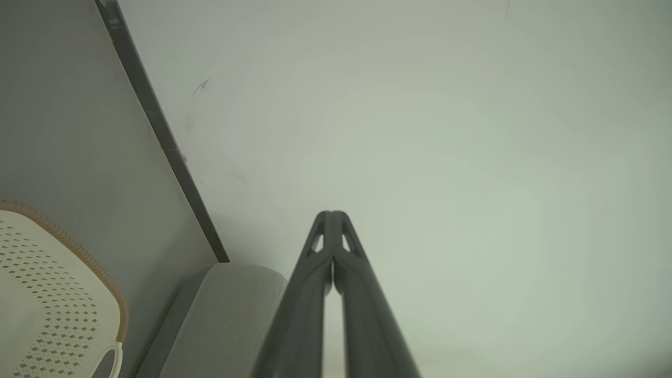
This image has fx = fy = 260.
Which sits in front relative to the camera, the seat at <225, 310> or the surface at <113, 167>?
The nearer one is the surface at <113, 167>.
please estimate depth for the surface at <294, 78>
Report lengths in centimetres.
62.4 centimetres, roughly.
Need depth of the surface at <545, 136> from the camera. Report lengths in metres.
Its depth is about 0.571 metres.
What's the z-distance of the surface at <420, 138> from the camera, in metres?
It's roughly 0.626 metres from the lens.
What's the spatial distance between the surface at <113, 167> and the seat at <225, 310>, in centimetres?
Roughly 46.2 centimetres.
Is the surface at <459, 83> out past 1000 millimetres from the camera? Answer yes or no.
No.
